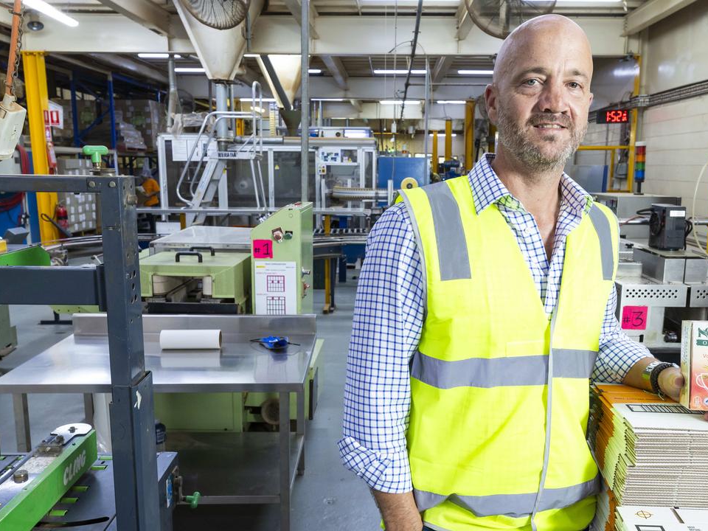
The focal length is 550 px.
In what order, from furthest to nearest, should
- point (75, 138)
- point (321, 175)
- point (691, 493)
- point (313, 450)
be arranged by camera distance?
point (75, 138)
point (321, 175)
point (313, 450)
point (691, 493)

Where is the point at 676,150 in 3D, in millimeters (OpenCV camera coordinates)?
(3339, -1187, 5513)

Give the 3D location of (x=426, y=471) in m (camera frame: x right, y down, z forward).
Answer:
(0.14, 0.39, 1.03)

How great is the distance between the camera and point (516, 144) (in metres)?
1.06

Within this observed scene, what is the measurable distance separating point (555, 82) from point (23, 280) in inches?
39.9

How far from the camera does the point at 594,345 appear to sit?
1116 mm

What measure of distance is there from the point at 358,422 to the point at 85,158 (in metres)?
8.44

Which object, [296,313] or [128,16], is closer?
[296,313]

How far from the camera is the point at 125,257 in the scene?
0.99 m

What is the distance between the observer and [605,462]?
107 cm

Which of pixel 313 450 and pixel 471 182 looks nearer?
pixel 471 182

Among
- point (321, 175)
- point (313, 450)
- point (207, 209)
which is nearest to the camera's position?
point (313, 450)

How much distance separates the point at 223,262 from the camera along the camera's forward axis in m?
2.57

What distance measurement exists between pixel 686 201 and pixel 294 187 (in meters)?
4.38

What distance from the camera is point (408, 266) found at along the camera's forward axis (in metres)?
1.00

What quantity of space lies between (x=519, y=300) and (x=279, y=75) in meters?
7.41

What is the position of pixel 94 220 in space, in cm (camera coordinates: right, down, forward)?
(-401, -69, 879)

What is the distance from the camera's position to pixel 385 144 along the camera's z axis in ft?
55.7

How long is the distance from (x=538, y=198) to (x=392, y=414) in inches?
21.0

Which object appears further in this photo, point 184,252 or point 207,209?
point 207,209

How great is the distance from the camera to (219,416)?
2.70 meters

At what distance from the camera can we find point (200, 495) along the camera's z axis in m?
2.17

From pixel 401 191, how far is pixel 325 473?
6.62 feet
